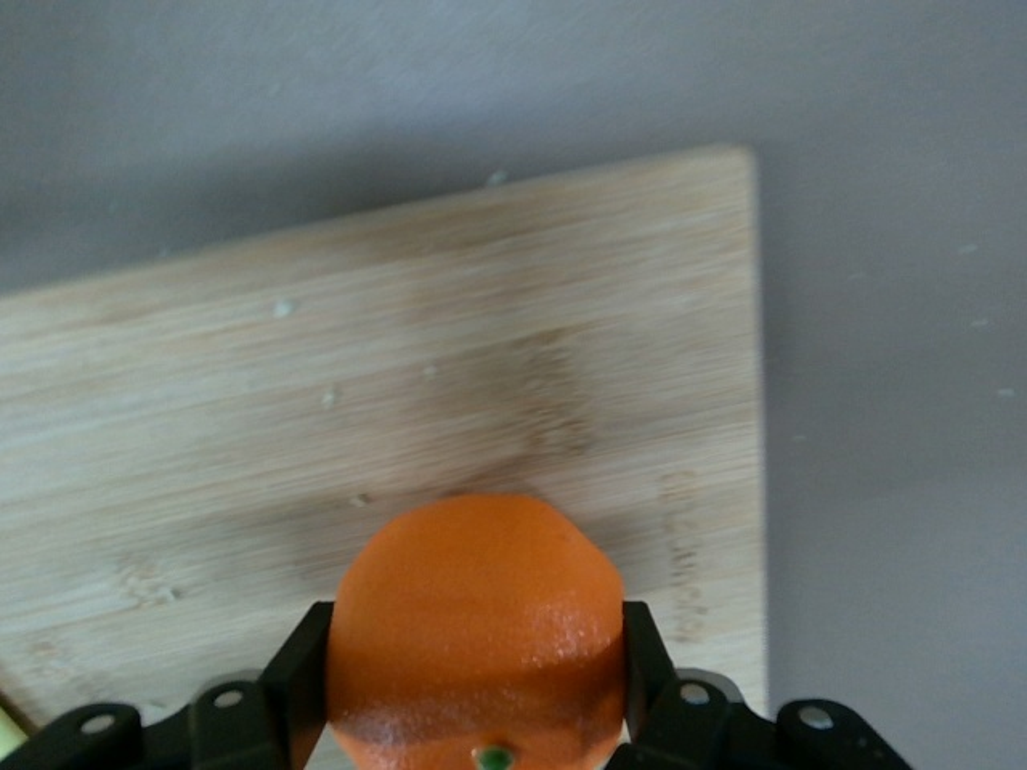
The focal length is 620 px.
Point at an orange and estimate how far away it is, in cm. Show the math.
Position in the image: (475, 637)
Endpoints: (329, 632), (621, 632)
Size in pixels = 621 - 329 = 292 px
Real size: about 6.3 cm
Depth = focal length * real size / size in pixels = 620 * 6.3 / 292 = 13.4 cm
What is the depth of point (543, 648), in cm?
12.5
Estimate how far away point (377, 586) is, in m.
0.133
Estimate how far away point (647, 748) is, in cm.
9.1
